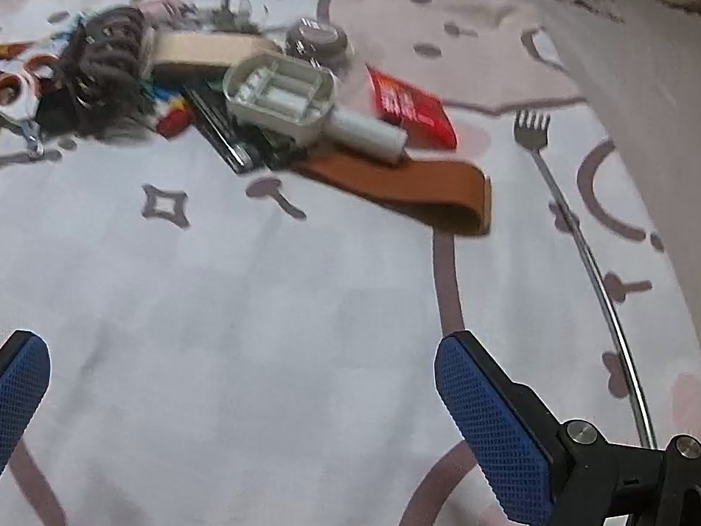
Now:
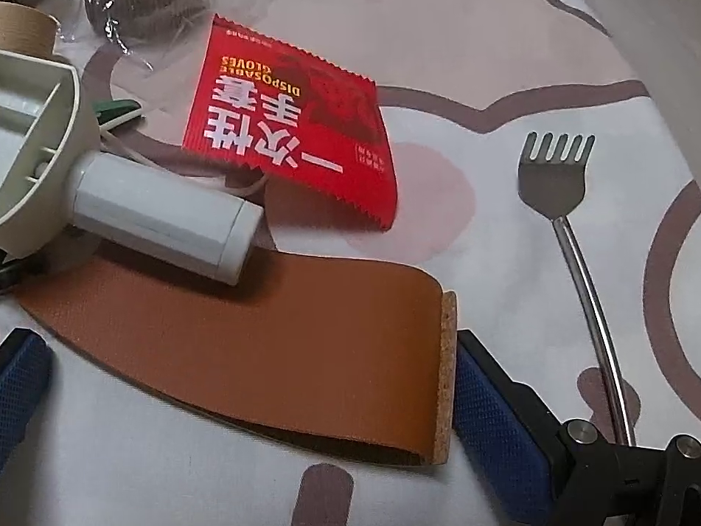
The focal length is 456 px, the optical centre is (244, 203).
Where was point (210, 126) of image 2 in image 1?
[379, 103]
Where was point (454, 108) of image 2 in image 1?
[479, 107]
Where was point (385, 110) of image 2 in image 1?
[445, 108]
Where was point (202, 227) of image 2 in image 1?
[389, 131]
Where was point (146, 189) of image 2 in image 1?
[366, 117]
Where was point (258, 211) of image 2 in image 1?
[406, 136]
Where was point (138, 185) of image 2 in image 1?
[363, 116]
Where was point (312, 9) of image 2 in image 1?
[404, 62]
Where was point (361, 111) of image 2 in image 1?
[437, 106]
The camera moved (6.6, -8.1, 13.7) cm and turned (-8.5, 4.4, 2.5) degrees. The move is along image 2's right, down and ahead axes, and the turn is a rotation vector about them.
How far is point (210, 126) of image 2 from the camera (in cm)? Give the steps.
Same point in image 1: (379, 103)
Lens distortion: too large to triangulate
Depth by eye ≈ 10.8 cm
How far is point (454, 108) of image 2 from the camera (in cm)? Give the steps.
Same point in image 1: (479, 107)
Lens distortion: too large to triangulate
Depth by eye ≈ 14.3 cm
